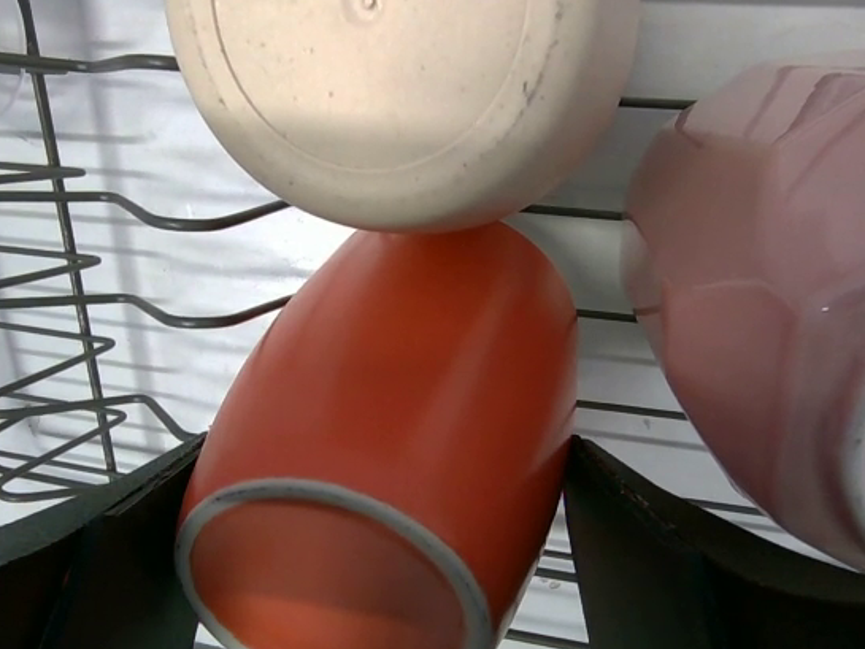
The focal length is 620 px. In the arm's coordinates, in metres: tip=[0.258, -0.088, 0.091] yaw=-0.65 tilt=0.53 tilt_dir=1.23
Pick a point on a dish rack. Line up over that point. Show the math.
Dish rack: pixel (16, 188)
Spot straight below the gripper: (396, 449)
Offset right in the image ≈ -0.172 m
Offset up in the image ≈ 0.050 m
Image right, in the arm's axes = (cos(yaw), sin(yaw)) = (cos(-0.65), sin(-0.65)) = (0.796, -0.605)
Image up, in the arm's axes = (-sin(yaw), cos(yaw)) = (0.605, 0.796)
Move = offset right × image right + offset up × image up = -0.172 × (0.796, -0.605) + 0.050 × (0.605, 0.796) = (-0.107, 0.144) m
Target = tip + move = (0.258, -0.088) + (-0.107, 0.144) = (0.151, 0.056) m
Length of the move = √((-0.107)² + 0.144²) = 0.179 m
Lined up before the move (within 0.02 m)? 0.179 ≥ 0.02, so no
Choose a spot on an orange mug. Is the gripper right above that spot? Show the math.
Orange mug: pixel (372, 497)
Spot straight below the gripper: (396, 449)
Offset right in the image ≈ 0.010 m (measured parallel to the ground, though from here the point appears left of the landing spot)
Offset up in the image ≈ 0.024 m (measured parallel to the ground, though from here the point appears below the landing spot)
Image right, in the arm's axes = (cos(yaw), sin(yaw)) = (cos(-0.65), sin(-0.65)) = (0.796, -0.605)
Image up, in the arm's axes = (-sin(yaw), cos(yaw)) = (0.605, 0.796)
Move = offset right × image right + offset up × image up = 0.010 × (0.796, -0.605) + 0.024 × (0.605, 0.796) = (0.022, 0.013) m
Target = tip + move = (0.258, -0.088) + (0.022, 0.013) = (0.280, -0.075) m
Length of the move = √(0.022² + 0.013²) = 0.026 m
Lined up (within 0.02 m)? 0.026 ≥ 0.02, so no
